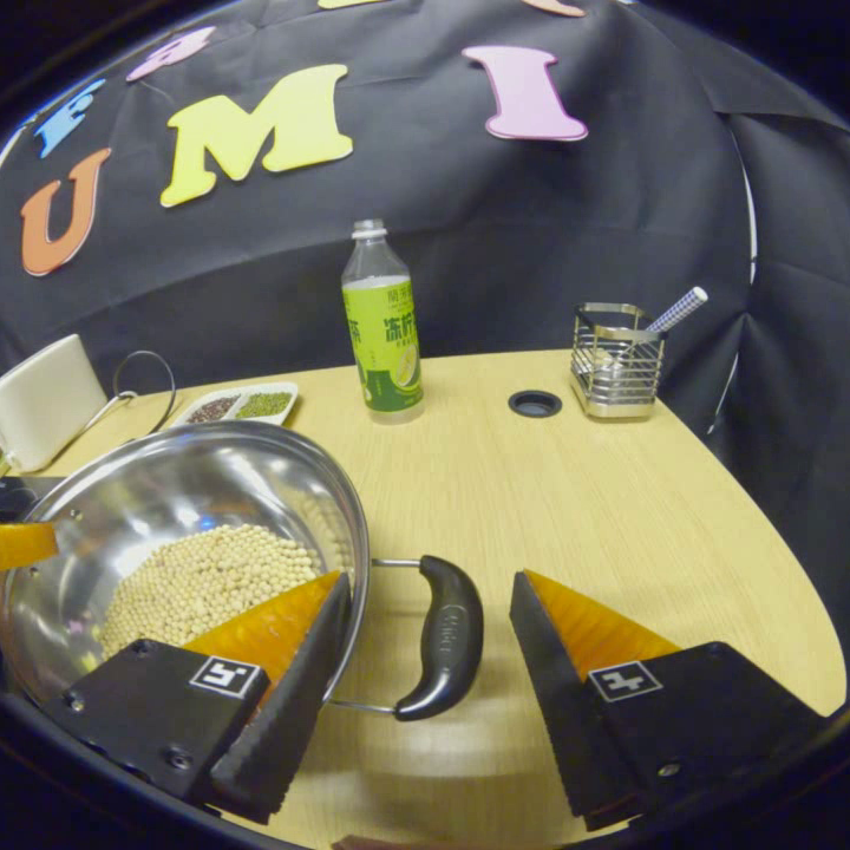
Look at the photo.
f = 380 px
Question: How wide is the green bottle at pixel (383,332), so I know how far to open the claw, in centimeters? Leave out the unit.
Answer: 6.0

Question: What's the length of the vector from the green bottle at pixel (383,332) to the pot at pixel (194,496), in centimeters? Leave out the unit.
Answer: 21.6

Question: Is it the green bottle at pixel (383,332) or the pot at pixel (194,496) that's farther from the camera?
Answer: green bottle

